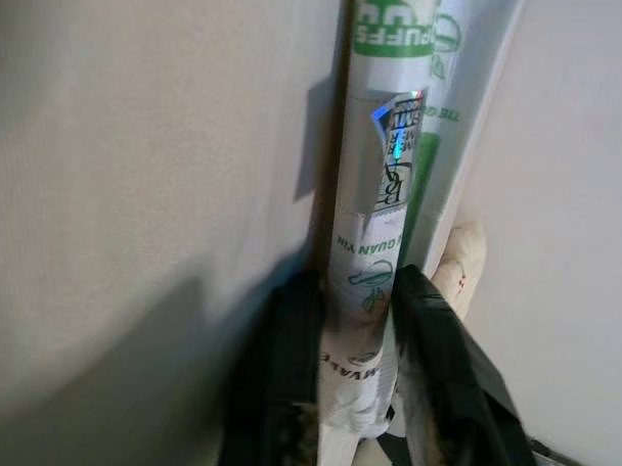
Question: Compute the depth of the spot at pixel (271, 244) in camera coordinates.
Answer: 84 millimetres.

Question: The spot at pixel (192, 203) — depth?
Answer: 62 millimetres.

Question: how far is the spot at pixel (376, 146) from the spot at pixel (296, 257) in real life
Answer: 32 millimetres.

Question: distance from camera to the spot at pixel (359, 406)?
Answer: 112 millimetres.

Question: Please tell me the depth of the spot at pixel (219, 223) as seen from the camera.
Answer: 68 millimetres.

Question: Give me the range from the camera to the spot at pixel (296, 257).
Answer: 94 millimetres.

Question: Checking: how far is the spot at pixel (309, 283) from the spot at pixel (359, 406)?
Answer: 43 millimetres.

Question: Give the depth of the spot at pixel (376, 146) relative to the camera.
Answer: 76 millimetres.

